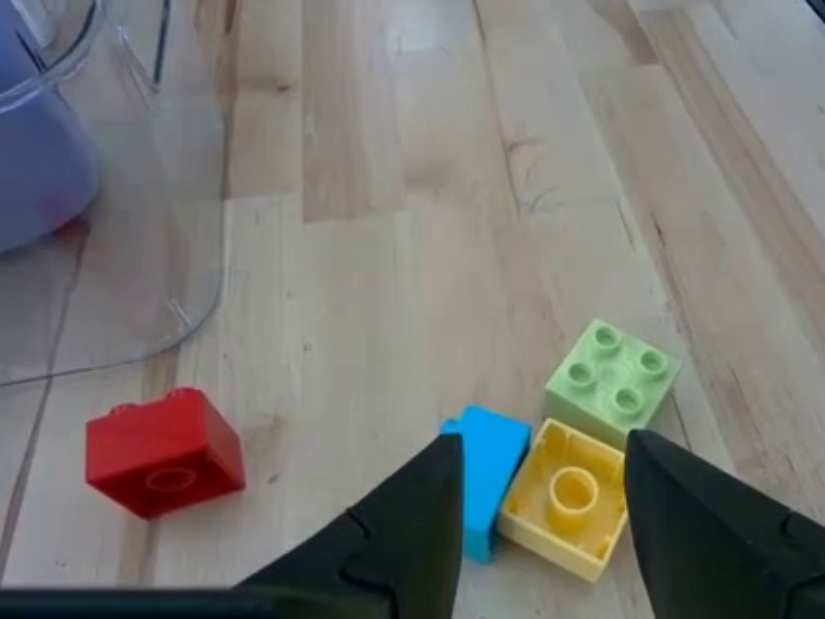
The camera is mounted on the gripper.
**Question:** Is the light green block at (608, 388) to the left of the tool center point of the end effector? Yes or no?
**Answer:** no

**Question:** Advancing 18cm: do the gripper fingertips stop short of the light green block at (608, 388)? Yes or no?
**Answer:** no

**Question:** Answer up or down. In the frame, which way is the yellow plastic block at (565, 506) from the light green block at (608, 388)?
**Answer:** down

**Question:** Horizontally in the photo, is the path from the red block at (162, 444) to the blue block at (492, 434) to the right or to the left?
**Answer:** right

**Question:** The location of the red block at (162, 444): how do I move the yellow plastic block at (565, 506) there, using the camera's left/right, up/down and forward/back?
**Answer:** left: 11.0cm, up: 1.8cm, back: 0.6cm

